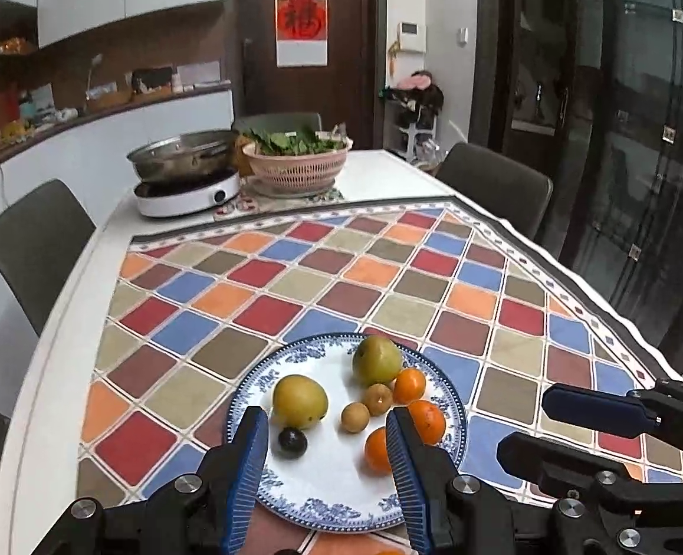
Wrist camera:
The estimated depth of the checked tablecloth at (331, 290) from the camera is 0.49 meters.
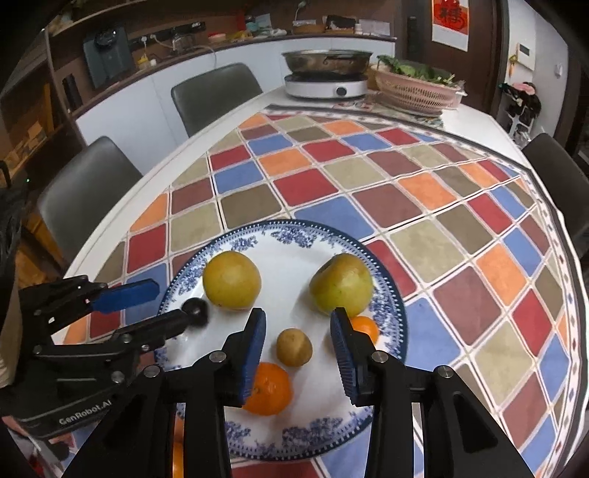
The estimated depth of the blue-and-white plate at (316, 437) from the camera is 0.12 meters.
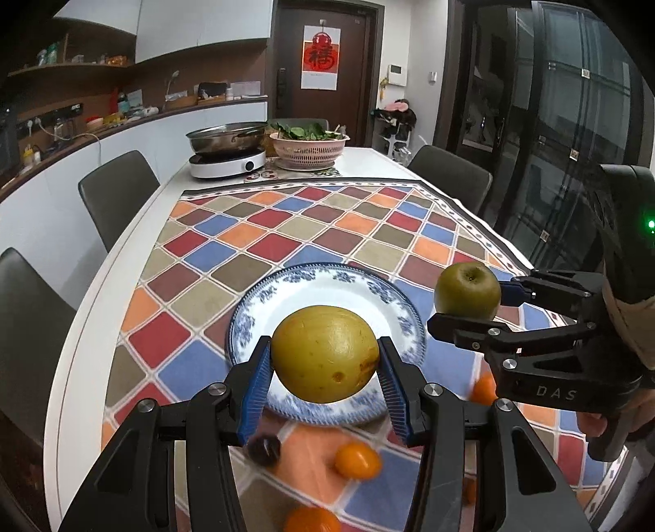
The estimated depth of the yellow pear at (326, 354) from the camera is 0.09 meters.
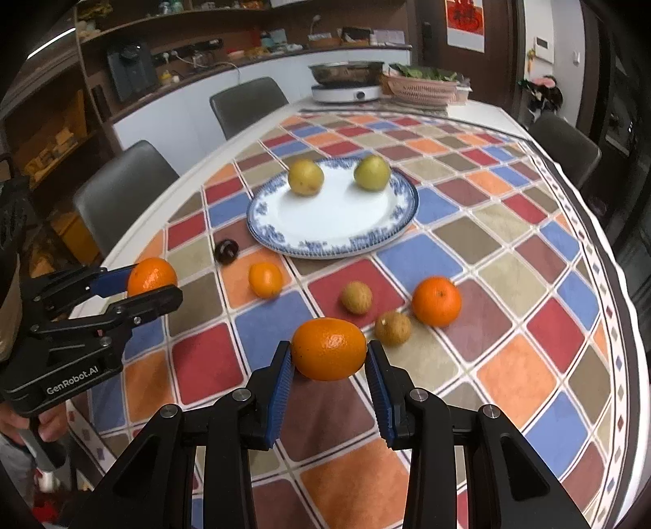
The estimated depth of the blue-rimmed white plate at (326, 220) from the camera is 0.29 meters.
